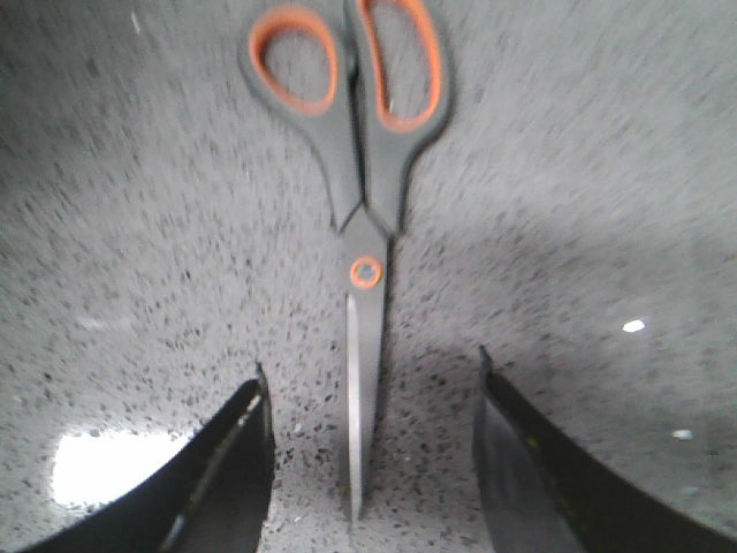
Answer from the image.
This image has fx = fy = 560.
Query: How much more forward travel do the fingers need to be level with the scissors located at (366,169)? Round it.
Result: 10 centimeters or so.
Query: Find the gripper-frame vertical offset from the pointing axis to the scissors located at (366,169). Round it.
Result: Move 3 centimeters up.
